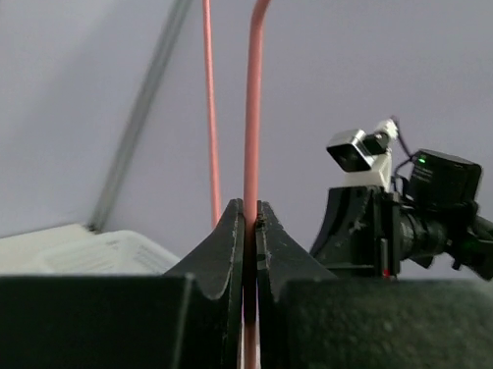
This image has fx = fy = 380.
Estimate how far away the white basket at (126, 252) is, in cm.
76.0
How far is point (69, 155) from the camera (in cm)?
87.2
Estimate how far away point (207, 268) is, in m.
0.084
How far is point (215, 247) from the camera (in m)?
0.098
